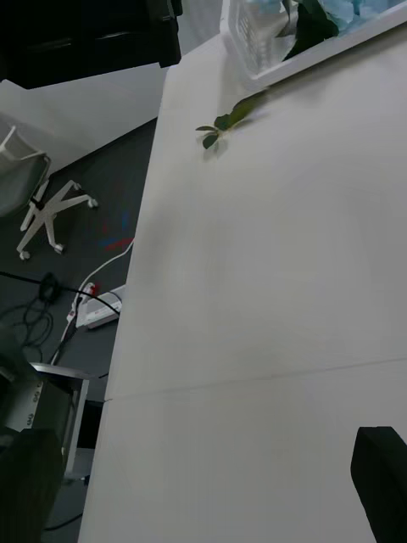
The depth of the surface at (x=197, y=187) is 53cm.
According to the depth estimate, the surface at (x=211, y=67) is 76cm from the camera.
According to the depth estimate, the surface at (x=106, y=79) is 232cm from the camera.
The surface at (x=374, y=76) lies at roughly 46cm from the camera.
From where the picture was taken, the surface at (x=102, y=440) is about 37cm away.
